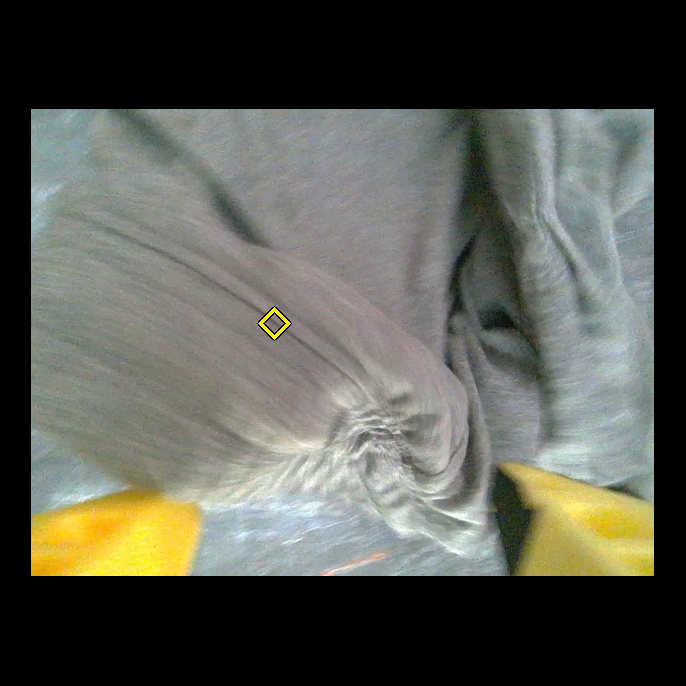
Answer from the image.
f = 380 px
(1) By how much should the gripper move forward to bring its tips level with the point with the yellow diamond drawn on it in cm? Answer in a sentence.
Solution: The gripper's remaining advance to be level with the point with the yellow diamond drawn on it is 5.5 cm.
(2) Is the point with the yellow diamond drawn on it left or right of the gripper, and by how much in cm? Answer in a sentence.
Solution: Seen from the wrist camera, the point with the yellow diamond drawn on it is offset from the fingertips by 2.4 cm left.
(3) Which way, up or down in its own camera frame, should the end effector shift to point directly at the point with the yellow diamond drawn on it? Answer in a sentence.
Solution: To be aimed dead at the point with the yellow diamond drawn on it, I should move in my camera view up.
